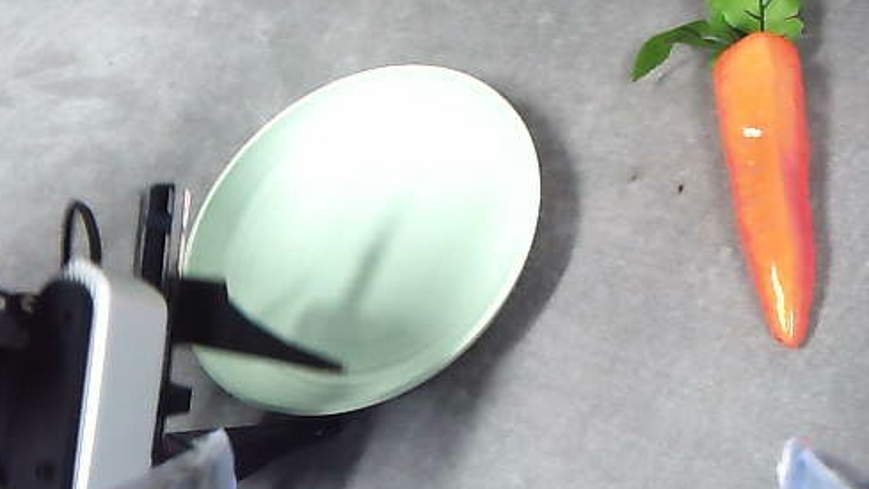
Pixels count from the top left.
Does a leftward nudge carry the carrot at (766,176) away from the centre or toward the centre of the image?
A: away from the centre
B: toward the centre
B
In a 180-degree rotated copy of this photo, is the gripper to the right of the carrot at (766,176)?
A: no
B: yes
B
